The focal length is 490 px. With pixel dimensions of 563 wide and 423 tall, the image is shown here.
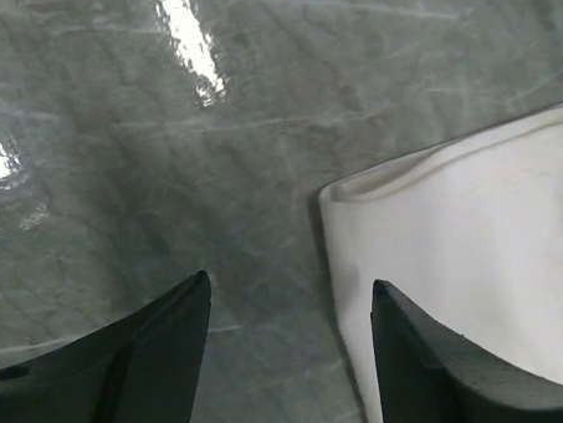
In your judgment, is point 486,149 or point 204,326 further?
point 486,149

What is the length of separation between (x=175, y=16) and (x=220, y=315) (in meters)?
0.09

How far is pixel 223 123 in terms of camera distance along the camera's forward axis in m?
0.15

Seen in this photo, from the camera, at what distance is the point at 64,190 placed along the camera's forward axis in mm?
143

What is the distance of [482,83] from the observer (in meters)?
0.17

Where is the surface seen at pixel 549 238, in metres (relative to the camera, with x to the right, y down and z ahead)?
(0.116, 0.011, 0.203)

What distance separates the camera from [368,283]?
0.593ft

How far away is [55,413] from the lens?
0.06 meters

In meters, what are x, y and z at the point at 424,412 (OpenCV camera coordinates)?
(0.025, 0.034, 0.081)

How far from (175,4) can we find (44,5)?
3.4 cm

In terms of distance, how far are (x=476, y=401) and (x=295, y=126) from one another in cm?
11.3

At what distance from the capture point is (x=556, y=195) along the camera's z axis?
0.649ft

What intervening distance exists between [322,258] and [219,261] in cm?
3.7

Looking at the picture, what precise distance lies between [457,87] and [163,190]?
0.355 ft

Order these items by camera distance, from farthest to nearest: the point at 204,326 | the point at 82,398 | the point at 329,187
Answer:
the point at 329,187 > the point at 204,326 > the point at 82,398

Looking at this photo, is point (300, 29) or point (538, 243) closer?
point (300, 29)

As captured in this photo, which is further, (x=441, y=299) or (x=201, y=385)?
(x=441, y=299)

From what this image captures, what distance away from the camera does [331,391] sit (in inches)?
7.41

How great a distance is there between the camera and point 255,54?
0.15m

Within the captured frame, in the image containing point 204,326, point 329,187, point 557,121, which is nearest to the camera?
point 204,326

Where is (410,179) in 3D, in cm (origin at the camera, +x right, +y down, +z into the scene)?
(4.7, -1.1, 17.5)

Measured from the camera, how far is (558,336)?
22.0cm
